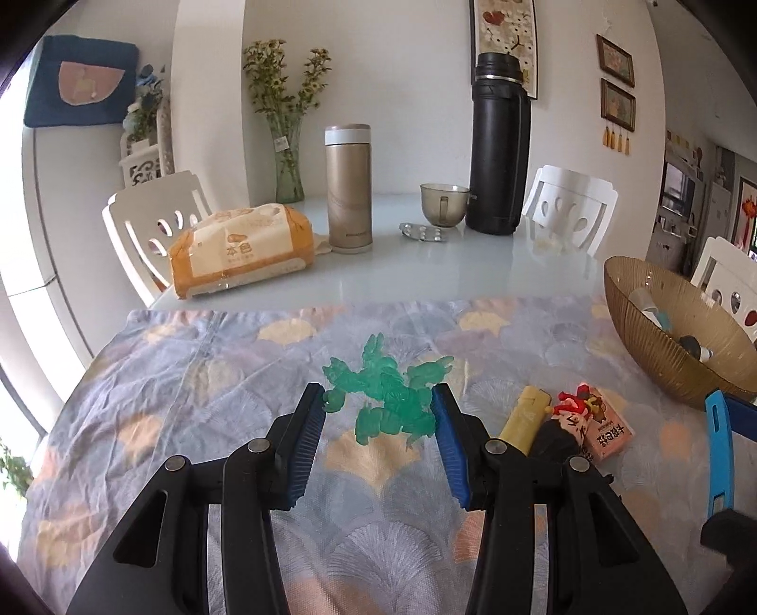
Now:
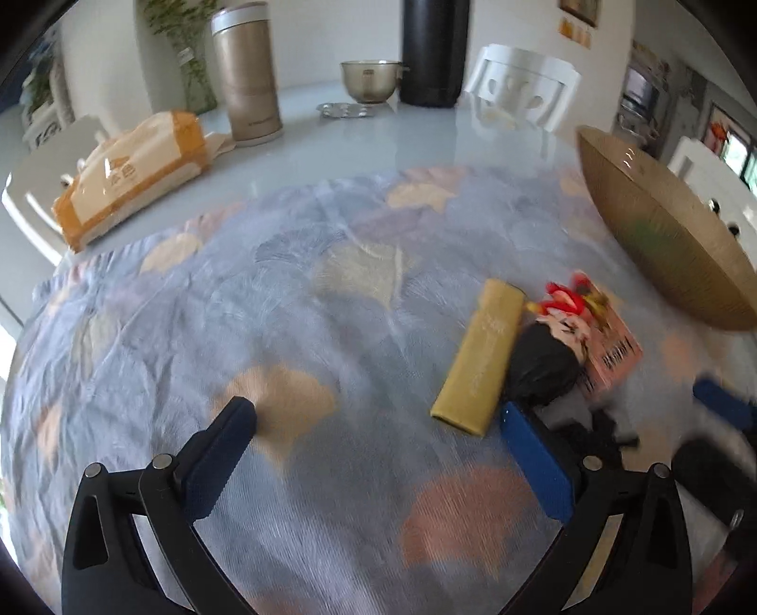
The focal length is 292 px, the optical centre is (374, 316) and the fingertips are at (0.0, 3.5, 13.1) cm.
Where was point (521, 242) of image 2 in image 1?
[553, 360]
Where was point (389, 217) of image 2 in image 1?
[460, 338]
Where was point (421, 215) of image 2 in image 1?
[483, 338]
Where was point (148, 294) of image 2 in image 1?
[270, 358]
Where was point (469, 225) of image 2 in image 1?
[516, 347]
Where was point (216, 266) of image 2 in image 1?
[332, 352]
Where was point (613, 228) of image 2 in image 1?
[627, 345]
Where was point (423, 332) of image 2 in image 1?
[480, 417]
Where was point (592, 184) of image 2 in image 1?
[610, 311]
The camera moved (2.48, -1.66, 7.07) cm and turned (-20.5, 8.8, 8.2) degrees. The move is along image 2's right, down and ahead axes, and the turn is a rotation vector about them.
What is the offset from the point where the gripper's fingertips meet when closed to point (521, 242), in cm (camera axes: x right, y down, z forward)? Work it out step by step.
Match in image 1: (553, 360)
Lens distortion: too large to triangulate
Depth ≈ 17.9 cm
Right of the camera ≈ 10.2 cm
Down from the camera ≈ -5.1 cm
Offset = (right, down, depth) − fingertips = (10.2, -5.1, 17.9) − (0.0, 3.5, 13.1) = (10.2, -8.6, 4.8) cm
Between the fingers? no
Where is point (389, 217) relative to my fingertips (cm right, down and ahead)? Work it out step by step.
Match in image 1: (460, 338)
Lens distortion: too large to triangulate
Depth ≈ 18.9 cm
Right of the camera ≈ 1.0 cm
Down from the camera ≈ -6.7 cm
Offset = (right, down, depth) − fingertips = (1.0, -6.7, 18.9) − (0.0, 3.5, 13.1) = (1.0, -10.2, 5.8) cm
Between the fingers? no
